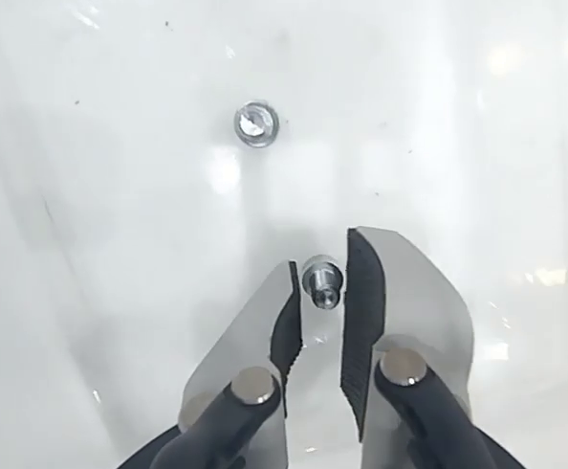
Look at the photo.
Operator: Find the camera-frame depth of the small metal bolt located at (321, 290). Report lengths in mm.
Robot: 119 millimeters.
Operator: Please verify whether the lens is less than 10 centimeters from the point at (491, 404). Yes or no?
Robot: No.
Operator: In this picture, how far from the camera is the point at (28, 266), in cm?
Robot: 14.9 centimeters.
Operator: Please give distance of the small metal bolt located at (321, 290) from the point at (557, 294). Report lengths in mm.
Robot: 95 millimeters.
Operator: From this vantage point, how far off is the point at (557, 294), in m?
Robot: 0.153 meters.
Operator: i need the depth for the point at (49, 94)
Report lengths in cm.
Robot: 13.5 centimeters.
